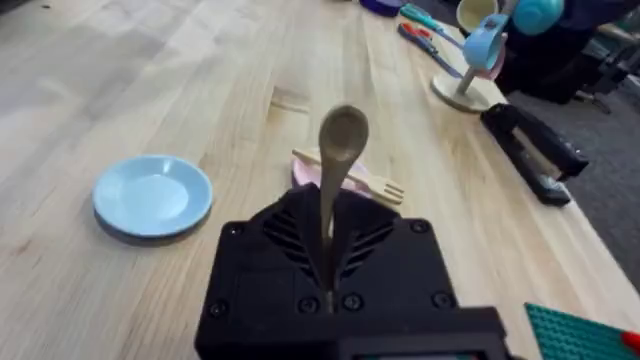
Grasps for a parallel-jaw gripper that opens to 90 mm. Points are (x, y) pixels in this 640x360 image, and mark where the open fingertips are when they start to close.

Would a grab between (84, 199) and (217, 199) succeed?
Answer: Yes

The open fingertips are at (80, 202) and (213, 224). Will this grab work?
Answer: Yes

